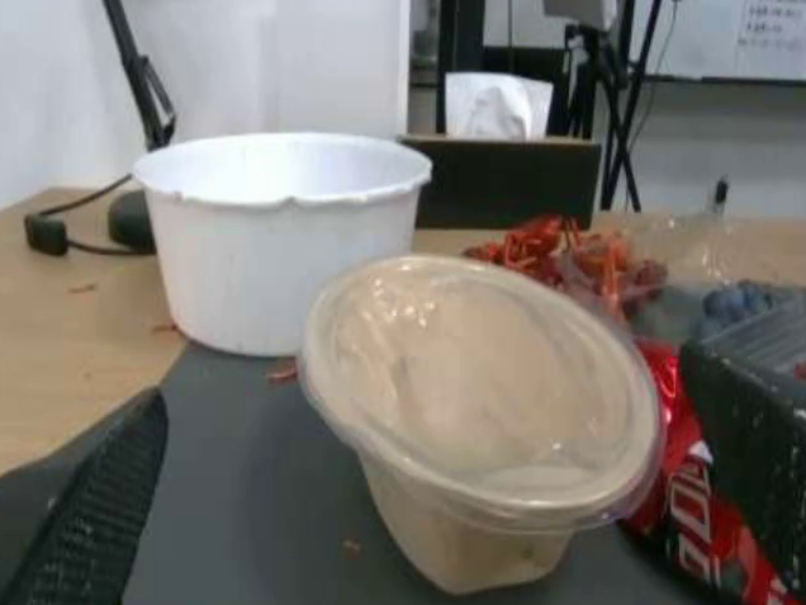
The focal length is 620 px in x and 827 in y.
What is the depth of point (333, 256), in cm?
40.6
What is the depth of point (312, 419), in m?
0.365
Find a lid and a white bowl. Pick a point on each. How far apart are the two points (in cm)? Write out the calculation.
Lid: at (492, 387), depth ≈ 29.5 cm
White bowl: at (260, 216), depth ≈ 38.2 cm
Gap across the image ≈ 14.5 cm
Depth gap = 38.2 - 29.5 = 8.7 cm
Distance = √(gap across the image² + depth gap²) = √(14.5² + 8.7²) = 16.9 cm
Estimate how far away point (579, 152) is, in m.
0.693
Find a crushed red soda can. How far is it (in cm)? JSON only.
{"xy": [703, 533], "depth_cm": 24.4}
